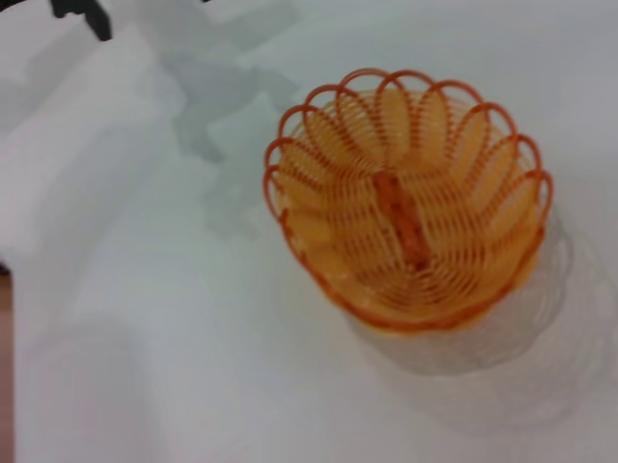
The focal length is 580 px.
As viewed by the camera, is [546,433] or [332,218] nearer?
[546,433]

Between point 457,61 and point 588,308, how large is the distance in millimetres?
237

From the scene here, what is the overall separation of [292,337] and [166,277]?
95 mm

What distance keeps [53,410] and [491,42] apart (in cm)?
40.2

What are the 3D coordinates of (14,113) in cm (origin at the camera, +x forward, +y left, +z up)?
(51.6, 26.3, 10.5)

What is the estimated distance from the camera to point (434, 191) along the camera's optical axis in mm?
344

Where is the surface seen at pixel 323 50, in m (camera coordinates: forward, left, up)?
(0.502, -0.006, 0.156)

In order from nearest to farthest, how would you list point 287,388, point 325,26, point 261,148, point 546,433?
point 546,433, point 287,388, point 261,148, point 325,26

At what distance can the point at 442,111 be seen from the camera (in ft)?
1.166

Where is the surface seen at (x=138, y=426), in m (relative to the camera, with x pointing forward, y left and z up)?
(0.299, 0.090, -0.099)

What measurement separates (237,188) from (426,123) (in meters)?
0.136

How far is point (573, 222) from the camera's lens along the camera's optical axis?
339mm

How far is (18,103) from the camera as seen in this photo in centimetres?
52.6

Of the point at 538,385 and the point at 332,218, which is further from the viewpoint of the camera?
the point at 332,218

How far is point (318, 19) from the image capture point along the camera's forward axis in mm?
536

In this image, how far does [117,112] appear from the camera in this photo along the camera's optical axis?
1.612 feet

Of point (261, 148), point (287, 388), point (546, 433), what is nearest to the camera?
point (546, 433)

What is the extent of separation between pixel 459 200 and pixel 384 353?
0.325 feet

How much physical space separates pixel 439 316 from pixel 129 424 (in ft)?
0.547

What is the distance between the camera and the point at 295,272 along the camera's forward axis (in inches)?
13.72

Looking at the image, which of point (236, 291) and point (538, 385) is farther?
point (236, 291)

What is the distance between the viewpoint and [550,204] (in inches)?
13.31

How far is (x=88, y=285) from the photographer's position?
369 mm
